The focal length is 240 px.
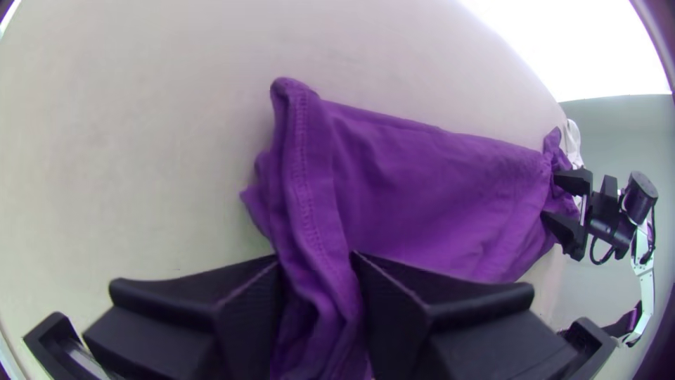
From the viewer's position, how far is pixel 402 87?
0.12 m

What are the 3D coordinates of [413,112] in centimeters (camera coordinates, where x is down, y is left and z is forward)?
(-4.8, -5.4, 12.7)

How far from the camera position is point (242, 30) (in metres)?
0.09

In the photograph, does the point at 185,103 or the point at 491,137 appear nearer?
the point at 185,103

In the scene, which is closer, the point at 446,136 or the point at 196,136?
the point at 196,136

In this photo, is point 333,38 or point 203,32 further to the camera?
point 333,38

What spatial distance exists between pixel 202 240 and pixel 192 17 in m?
0.10

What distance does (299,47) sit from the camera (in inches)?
3.91

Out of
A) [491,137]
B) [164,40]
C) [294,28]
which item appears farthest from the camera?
[491,137]

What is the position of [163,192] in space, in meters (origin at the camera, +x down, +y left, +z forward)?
(-0.001, 0.063, 0.082)

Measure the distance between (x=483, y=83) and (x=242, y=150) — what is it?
0.20 meters

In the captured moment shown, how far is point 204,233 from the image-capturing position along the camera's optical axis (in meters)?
0.09

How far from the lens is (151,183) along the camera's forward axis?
0.08 metres

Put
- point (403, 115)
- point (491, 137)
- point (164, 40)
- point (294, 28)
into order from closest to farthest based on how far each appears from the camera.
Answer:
point (164, 40) → point (294, 28) → point (403, 115) → point (491, 137)

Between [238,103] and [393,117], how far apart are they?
0.252 feet

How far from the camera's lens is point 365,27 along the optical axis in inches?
4.43

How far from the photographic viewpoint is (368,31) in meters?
0.11

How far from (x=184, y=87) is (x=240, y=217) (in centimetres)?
6.0

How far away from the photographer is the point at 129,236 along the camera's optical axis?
0.08 metres

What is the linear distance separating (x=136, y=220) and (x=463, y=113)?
20.5 cm

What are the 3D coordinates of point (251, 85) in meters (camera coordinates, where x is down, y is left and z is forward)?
(-0.046, 0.029, 0.093)

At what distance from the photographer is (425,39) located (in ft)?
0.43
